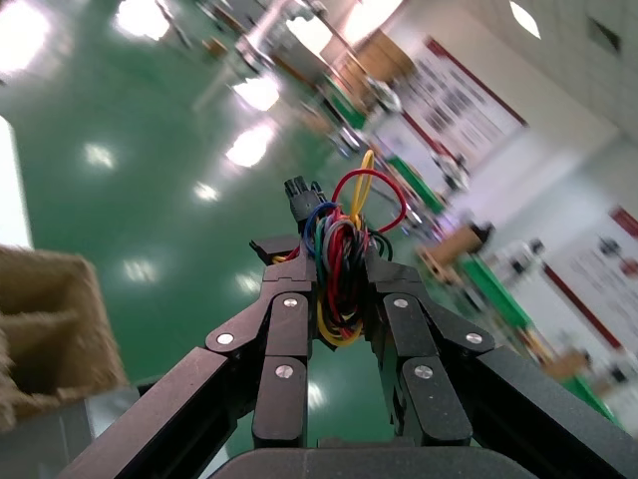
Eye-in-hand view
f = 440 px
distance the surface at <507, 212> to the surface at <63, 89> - 5.99m.
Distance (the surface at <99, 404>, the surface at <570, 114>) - 7.47m.
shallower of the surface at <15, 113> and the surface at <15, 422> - The surface at <15, 422>.
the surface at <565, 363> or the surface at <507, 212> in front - The surface at <565, 363>.
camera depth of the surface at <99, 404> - 0.45m.
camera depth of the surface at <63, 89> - 2.54m.
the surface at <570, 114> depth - 6.47m.
